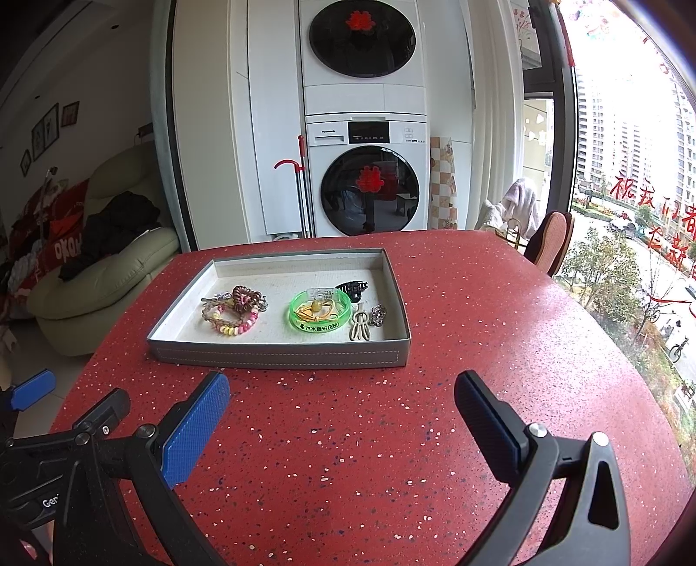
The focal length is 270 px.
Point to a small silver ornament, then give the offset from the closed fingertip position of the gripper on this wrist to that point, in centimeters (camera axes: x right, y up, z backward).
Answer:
(379, 315), offset (4.4, 1.6, -18.2)

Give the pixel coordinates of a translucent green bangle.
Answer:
(320, 312)

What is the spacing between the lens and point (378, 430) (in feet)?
0.648

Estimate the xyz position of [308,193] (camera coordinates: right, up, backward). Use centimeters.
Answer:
(-15.6, 49.5, -121.1)

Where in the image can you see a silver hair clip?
(215, 298)

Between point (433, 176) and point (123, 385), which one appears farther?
point (433, 176)

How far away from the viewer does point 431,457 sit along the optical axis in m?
0.171

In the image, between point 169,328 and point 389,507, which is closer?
point 389,507

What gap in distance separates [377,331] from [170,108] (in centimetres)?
118.6

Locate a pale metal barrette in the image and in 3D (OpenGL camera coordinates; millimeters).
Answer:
[360, 328], at (22, -35, -301)

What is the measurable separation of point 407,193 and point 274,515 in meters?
1.368

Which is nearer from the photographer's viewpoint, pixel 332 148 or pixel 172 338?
pixel 172 338

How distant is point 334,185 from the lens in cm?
123.0

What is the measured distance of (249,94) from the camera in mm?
964

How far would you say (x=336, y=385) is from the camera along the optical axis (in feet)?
0.792

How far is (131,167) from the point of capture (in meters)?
1.061

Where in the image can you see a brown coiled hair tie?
(247, 297)

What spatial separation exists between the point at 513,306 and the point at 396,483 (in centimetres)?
28.6

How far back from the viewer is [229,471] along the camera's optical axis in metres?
0.165

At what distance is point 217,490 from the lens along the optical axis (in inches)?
5.87

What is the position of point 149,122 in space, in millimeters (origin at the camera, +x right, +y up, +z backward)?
(-1433, 1309, -1287)

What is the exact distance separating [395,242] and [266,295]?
0.923 feet
